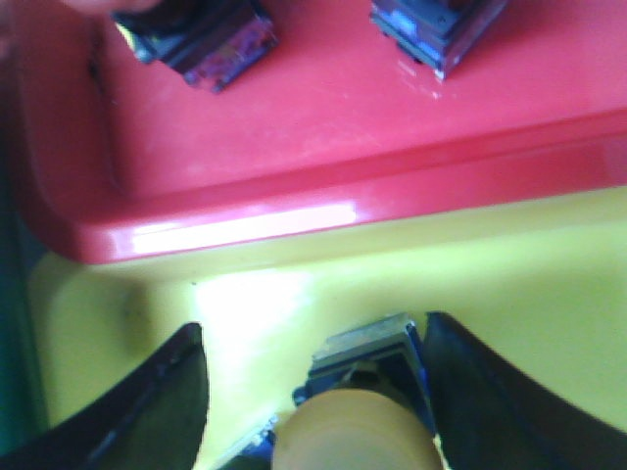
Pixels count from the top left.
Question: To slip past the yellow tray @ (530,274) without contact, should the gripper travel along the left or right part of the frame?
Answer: left

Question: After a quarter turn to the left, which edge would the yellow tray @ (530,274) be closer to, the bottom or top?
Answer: top

